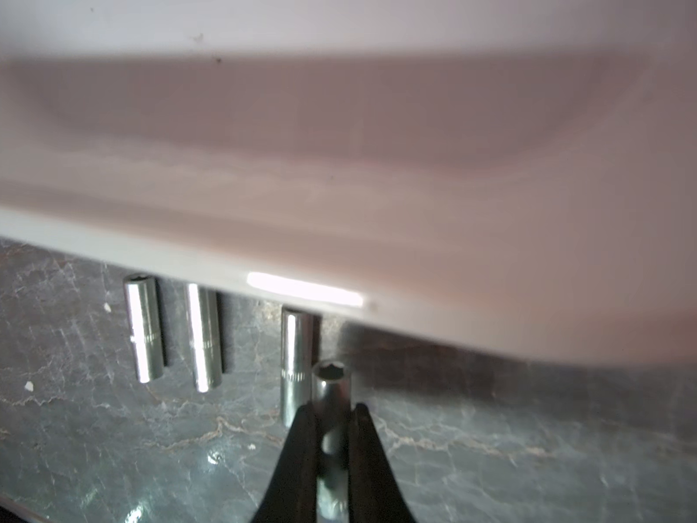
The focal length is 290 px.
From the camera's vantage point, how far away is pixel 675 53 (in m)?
0.072

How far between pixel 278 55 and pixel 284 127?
1.9 centimetres

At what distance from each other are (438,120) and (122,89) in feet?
0.372

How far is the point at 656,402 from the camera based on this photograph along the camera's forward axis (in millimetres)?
93

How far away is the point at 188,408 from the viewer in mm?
142

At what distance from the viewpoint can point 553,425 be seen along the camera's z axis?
0.102 m

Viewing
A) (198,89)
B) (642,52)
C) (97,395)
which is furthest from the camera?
(97,395)

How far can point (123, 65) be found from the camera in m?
0.101

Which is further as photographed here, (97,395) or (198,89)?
(97,395)

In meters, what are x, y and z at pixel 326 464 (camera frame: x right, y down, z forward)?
(-0.007, 0.055, 0.086)

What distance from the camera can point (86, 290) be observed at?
14.0 centimetres

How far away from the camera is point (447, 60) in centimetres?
7.9

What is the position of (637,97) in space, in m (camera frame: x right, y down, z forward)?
(0.071, -0.037, 0.076)

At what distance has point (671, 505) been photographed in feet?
0.327

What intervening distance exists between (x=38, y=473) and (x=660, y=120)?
36.2cm

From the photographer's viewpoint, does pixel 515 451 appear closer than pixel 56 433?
Yes

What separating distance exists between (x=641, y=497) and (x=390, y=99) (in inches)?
5.57
